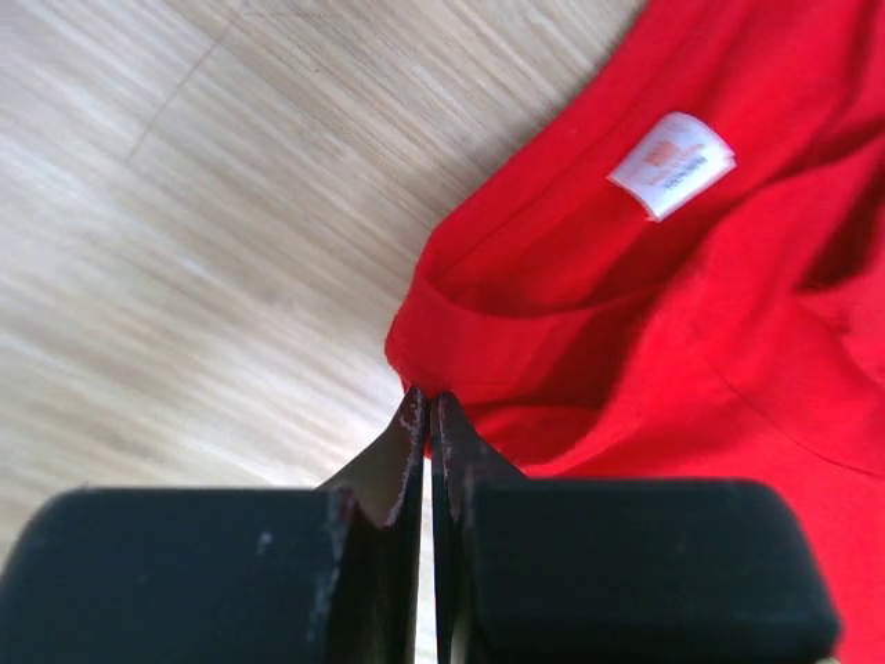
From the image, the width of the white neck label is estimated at 3 centimeters.
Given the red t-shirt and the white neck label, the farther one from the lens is the red t-shirt.
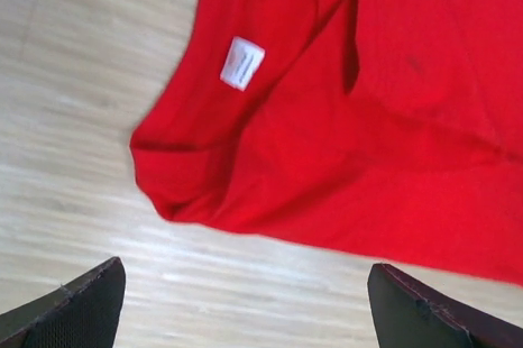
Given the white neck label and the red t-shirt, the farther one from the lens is the red t-shirt.
